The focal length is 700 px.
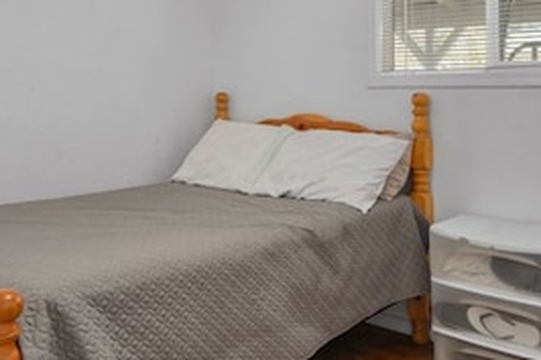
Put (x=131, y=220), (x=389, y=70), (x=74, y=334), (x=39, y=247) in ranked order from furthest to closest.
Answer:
(x=389, y=70) > (x=131, y=220) > (x=39, y=247) > (x=74, y=334)

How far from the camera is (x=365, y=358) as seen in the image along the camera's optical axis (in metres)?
2.93

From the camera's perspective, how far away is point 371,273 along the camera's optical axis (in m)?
2.67

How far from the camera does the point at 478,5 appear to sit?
288 cm

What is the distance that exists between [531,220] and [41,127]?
2.05 metres

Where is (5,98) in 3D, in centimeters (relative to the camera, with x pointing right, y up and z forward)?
(-109, 34, 286)

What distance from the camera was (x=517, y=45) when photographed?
9.14 ft

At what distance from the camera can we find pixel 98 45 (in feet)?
10.5

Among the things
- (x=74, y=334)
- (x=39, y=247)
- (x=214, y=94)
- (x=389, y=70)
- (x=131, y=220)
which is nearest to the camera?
(x=74, y=334)

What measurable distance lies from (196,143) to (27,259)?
6.01ft

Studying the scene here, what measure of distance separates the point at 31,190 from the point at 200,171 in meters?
0.75

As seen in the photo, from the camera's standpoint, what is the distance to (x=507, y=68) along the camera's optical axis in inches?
109

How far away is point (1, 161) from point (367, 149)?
4.93 ft

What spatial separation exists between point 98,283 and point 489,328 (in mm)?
1457

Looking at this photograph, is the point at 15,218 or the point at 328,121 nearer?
the point at 15,218

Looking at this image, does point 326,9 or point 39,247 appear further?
point 326,9

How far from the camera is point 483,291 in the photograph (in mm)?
2503

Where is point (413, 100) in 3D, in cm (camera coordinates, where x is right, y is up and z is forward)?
(61, 34, 296)

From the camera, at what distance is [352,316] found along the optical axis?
2578 mm

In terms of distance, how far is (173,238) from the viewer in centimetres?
220

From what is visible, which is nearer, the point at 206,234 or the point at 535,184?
the point at 206,234

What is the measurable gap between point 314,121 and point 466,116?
29.8 inches

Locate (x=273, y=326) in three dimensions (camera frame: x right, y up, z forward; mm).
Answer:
(10, -443, 2237)
